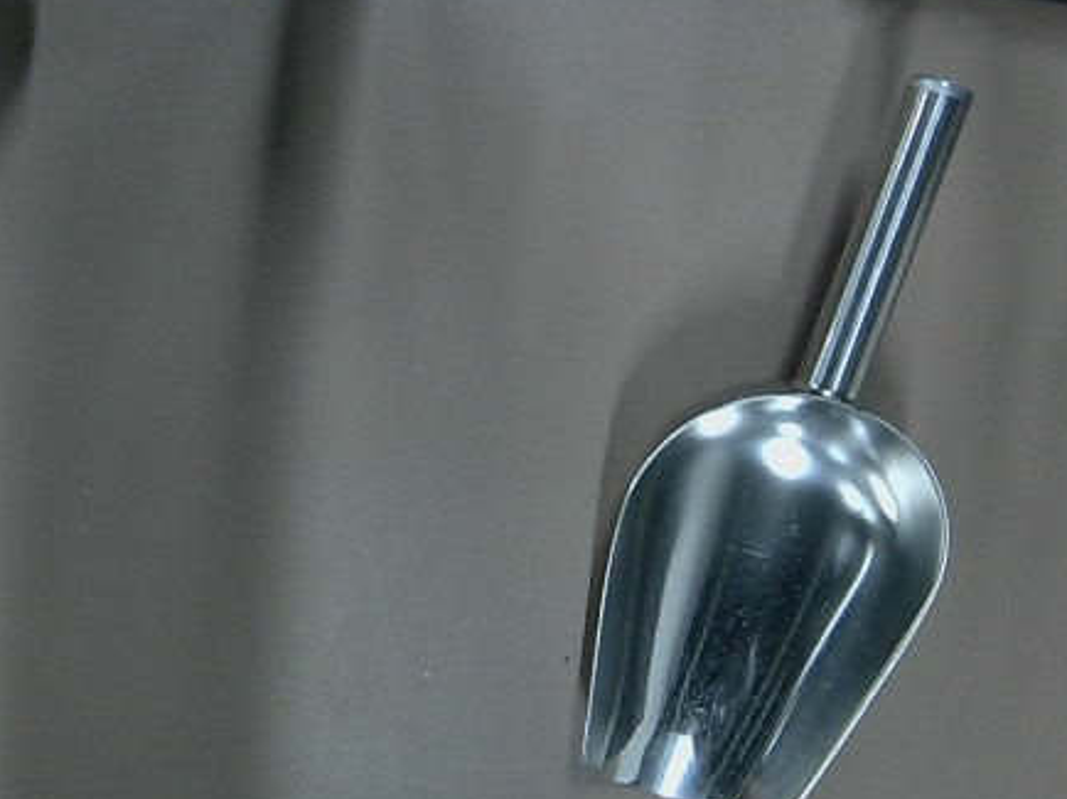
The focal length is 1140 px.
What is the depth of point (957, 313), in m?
0.377
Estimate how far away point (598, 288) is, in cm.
37.3
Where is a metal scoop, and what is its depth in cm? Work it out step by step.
Pixel: (780, 537)
Edge pixels: (733, 398), (945, 537)
Apparent span = sqrt((945 - 733)^2 + (537 - 398)^2) = 254 px
Real span ≈ 7.6 cm
Depth = focal length * real span / apparent span = 1140 * 7.6 / 254 = 34.1 cm
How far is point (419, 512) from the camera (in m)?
0.373
